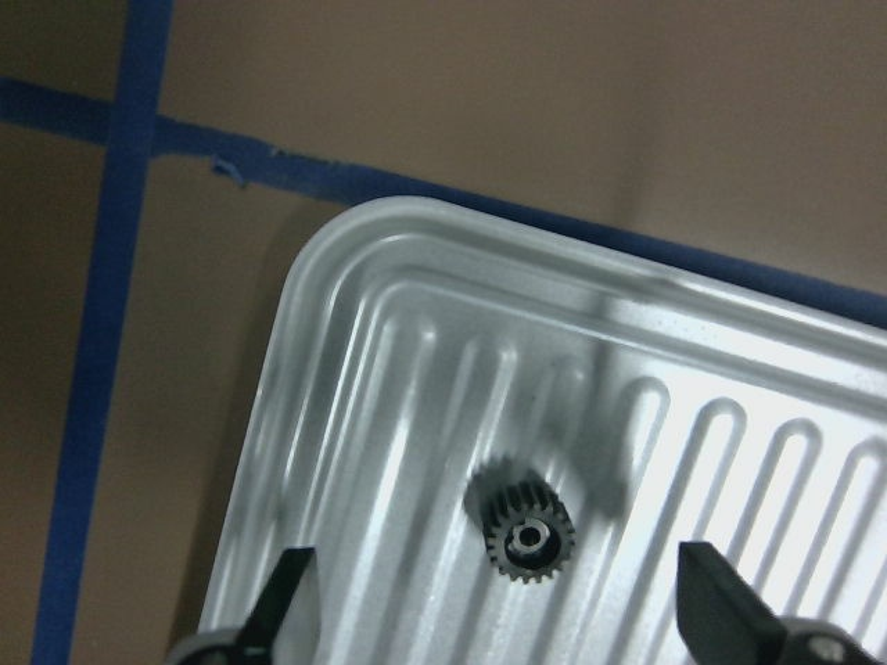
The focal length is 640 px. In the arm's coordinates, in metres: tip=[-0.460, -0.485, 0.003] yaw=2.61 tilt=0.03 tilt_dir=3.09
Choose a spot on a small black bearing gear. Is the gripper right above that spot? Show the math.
Small black bearing gear: pixel (528, 527)
Going straight down, the gripper lands at: (493, 564)
Offset right in the picture ≈ 0.008 m
Offset up in the picture ≈ 0.013 m
Picture right, in the arm's axes = (cos(yaw), sin(yaw)) = (cos(2.61), sin(2.61)) = (-0.862, 0.507)
Picture up, in the arm's axes = (-sin(yaw), cos(yaw)) = (-0.507, -0.862)
Move = offset right × picture right + offset up × picture up = 0.008 × (-0.862, 0.507) + 0.013 × (-0.507, -0.862) = (-0.013, -0.007) m
New position = tip + move = (-0.460, -0.485) + (-0.013, -0.007) = (-0.473, -0.492) m
Length of the move = √((-0.013)² + (-0.007)²) = 0.015 m
Lined up (within 0.02 m)? 0.015 < 0.02, so yes
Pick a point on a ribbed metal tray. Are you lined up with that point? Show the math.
Ribbed metal tray: pixel (451, 340)
Going straight down, the gripper lands at: (493, 564)
Offset right in the picture ≈ -0.010 m
Offset up in the picture ≈ 0.057 m
Picture right, in the arm's axes = (cos(yaw), sin(yaw)) = (cos(2.61), sin(2.61)) = (-0.862, 0.507)
Picture up, in the arm's axes = (-sin(yaw), cos(yaw)) = (-0.507, -0.862)
Move = offset right × picture right + offset up × picture up = -0.010 × (-0.862, 0.507) + 0.057 × (-0.507, -0.862) = (-0.020, -0.054) m
New position = tip + move = (-0.460, -0.485) + (-0.020, -0.054) = (-0.480, -0.539) m
Length of the move = √((-0.020)² + (-0.054)²) = 0.058 m
Lined up (within 0.02 m)? 0.058 ≥ 0.02, so no
